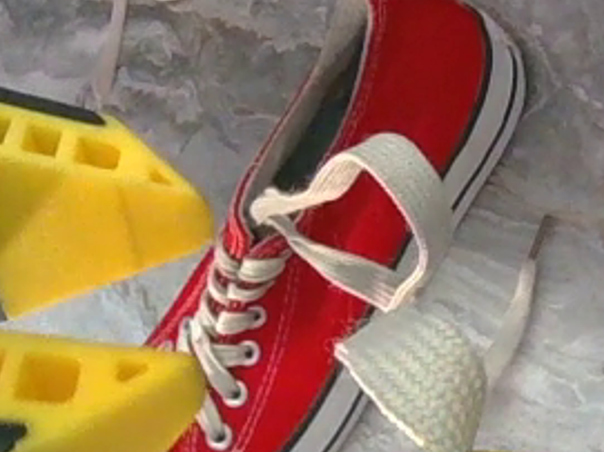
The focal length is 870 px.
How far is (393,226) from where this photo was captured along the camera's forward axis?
30.9cm

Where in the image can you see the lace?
(417, 386)

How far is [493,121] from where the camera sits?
0.989ft

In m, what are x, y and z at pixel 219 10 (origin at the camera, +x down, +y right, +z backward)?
(-0.108, -0.040, -0.440)

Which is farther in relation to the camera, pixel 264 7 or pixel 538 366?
pixel 264 7

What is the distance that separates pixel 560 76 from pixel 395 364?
23.4 centimetres

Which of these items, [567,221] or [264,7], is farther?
[264,7]

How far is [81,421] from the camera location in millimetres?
162

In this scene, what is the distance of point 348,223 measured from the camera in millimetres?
308

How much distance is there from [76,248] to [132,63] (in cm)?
27.3

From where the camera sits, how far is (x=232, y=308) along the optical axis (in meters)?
0.325

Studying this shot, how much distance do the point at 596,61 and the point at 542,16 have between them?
31mm

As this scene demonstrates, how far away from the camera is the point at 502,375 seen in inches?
11.85

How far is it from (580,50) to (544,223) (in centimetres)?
6.5

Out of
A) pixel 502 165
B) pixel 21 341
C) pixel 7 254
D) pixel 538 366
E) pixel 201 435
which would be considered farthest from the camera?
pixel 201 435

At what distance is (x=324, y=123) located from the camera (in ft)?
1.020

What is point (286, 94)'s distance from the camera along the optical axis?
39.9cm

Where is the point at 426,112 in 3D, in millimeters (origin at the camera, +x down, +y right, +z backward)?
(-39, 43, -295)
